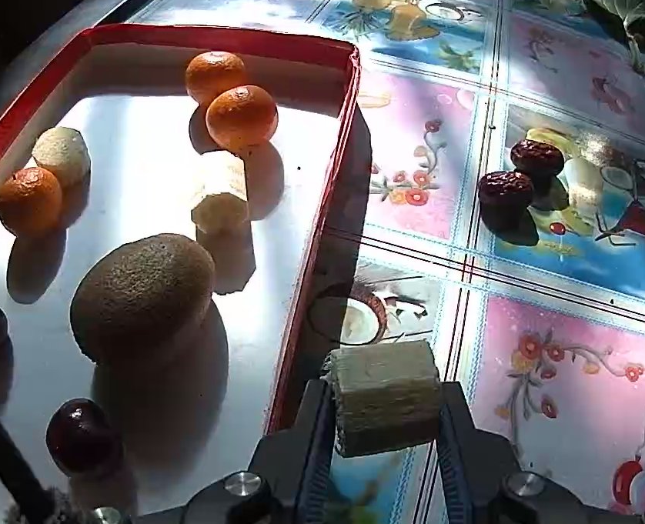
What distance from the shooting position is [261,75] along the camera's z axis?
0.907 feet

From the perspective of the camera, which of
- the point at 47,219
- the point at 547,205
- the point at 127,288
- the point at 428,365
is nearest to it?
the point at 428,365

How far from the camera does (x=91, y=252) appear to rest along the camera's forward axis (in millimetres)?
210

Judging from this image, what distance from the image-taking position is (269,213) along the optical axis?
22.4 cm

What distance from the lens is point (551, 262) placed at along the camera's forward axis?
0.217 metres

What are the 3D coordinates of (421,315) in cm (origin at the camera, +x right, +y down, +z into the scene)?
(4.2, 2.3, 19.9)

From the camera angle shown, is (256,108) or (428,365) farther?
(256,108)

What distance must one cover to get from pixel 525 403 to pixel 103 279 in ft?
0.565

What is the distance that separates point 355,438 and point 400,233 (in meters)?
0.132

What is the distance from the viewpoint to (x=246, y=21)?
0.330 meters

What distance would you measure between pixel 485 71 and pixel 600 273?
0.170 meters

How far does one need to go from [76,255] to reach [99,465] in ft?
0.346

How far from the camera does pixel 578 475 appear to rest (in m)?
0.159

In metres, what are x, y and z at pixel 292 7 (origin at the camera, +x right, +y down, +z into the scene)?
(-0.030, -0.204, 0.343)

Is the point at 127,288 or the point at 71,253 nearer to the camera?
the point at 127,288

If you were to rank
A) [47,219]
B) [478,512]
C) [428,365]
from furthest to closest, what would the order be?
[47,219], [428,365], [478,512]

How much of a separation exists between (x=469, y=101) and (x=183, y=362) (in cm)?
22.9

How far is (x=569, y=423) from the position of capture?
171 millimetres

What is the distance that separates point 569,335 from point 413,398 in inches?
4.99

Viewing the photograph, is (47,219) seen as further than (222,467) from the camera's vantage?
Yes

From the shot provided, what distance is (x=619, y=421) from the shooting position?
171 millimetres

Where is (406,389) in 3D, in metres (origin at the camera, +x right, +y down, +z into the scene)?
(0.019, 0.030, 0.107)

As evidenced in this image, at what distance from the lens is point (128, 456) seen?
0.160 metres
